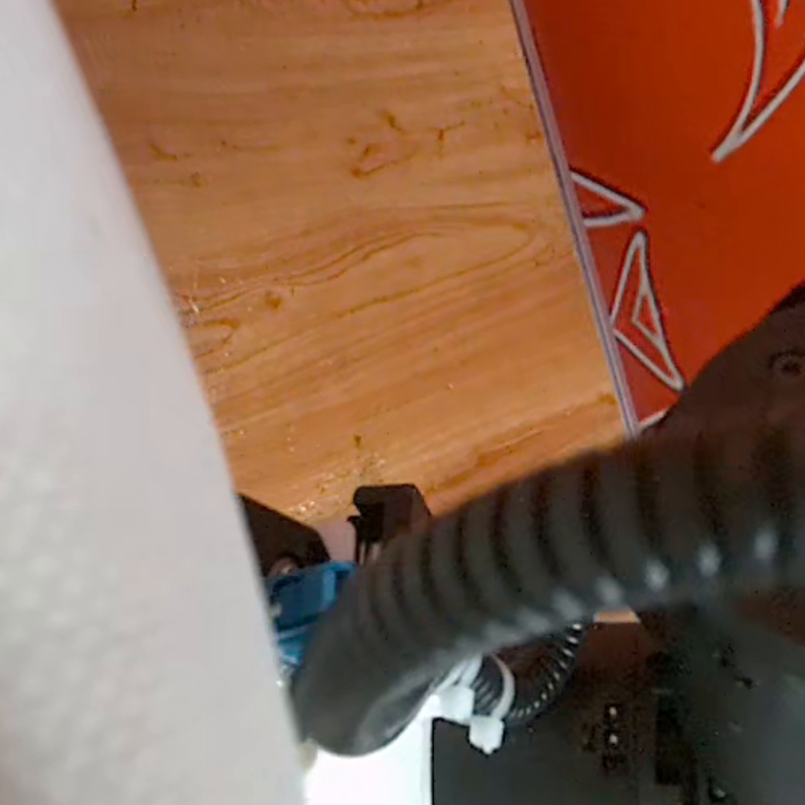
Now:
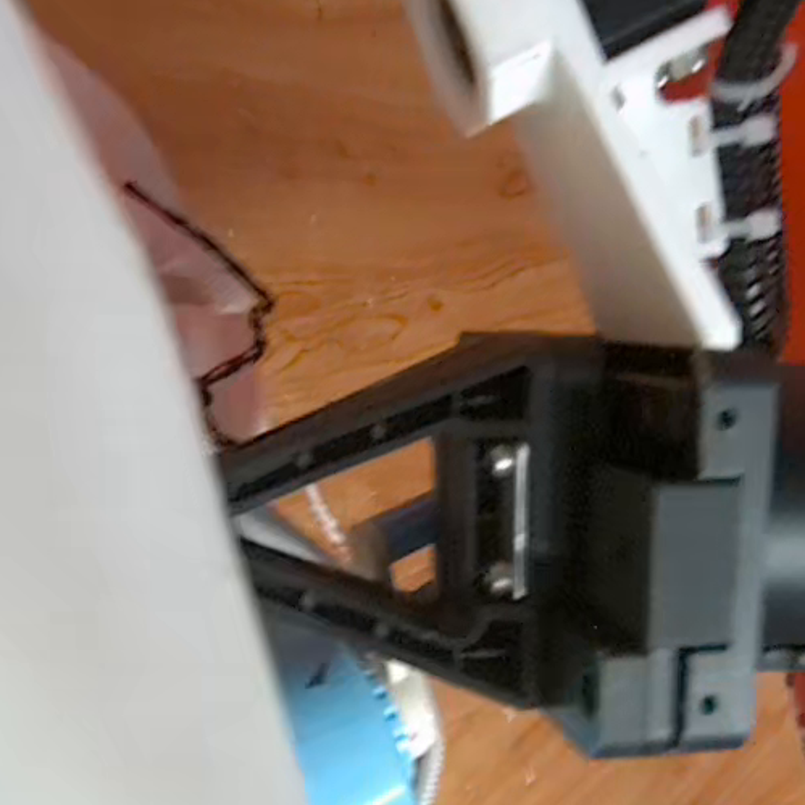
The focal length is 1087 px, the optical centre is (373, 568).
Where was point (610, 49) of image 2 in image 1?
moved
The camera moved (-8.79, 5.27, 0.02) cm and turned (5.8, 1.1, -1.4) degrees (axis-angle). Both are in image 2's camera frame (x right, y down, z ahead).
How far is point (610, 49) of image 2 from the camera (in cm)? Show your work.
Match in image 1: it moved, so can't triangulate
Depth: about 18.5 cm
